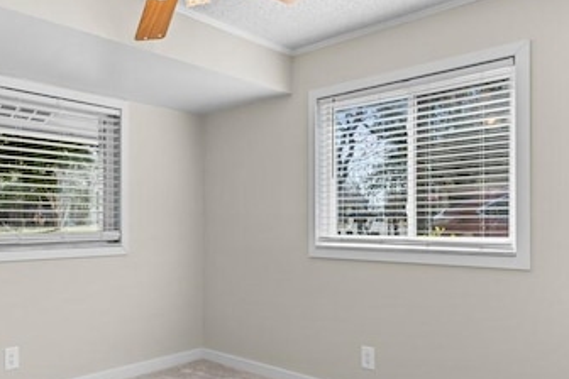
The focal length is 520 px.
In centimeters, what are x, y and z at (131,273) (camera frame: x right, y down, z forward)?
(-114, 62, 370)

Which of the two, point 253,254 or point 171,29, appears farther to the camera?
point 253,254

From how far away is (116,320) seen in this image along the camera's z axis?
11.7ft

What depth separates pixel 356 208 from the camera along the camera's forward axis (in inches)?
138

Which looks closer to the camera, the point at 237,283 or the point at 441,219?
the point at 441,219

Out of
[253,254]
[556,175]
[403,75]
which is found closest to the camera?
[556,175]

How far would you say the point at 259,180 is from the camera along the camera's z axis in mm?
3928

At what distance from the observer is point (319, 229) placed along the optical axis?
3.60 metres

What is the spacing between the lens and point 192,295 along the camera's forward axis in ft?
13.7

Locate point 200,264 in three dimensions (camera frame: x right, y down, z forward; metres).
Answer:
(-0.71, 0.63, 4.26)

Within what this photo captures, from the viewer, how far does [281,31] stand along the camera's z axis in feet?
11.1

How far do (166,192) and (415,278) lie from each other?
1955 millimetres

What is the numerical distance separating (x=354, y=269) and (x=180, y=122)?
5.97 feet

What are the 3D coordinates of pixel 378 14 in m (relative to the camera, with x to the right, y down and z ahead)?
(0.51, -0.99, 3.20)

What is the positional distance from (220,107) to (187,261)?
4.13ft

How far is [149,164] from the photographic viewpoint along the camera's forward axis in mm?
3885

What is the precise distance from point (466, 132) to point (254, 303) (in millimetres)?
1883

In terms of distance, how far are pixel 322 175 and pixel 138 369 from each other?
1.95 meters

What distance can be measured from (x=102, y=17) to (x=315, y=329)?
2350 mm

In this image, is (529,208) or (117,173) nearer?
(529,208)

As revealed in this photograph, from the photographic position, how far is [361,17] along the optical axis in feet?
10.6

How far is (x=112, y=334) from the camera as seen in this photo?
11.5 feet

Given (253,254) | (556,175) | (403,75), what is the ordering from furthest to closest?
(253,254)
(403,75)
(556,175)
